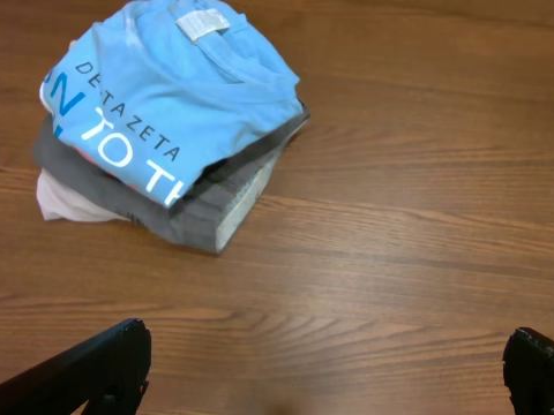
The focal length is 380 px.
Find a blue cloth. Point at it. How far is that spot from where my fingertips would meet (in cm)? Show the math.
Where the fingertips would meet: at (326, 340), depth ≈ 9.5 cm
Blue cloth: at (161, 102), depth ≈ 36.3 cm
Forward = object depth - fingertip depth = 36.3 - 9.5 = 26.8 cm
Right of the fingertips ≈ -16.4 cm
Down from the fingertips ≈ -13.7 cm
Straight-line distance = sqrt(forward^2 + right^2 + down^2) = sqrt(26.8^2 + (-16.4)^2 + (-13.7)^2) = 34.3 cm
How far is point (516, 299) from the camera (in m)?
0.530
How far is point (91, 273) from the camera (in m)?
0.481
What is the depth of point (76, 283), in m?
0.476
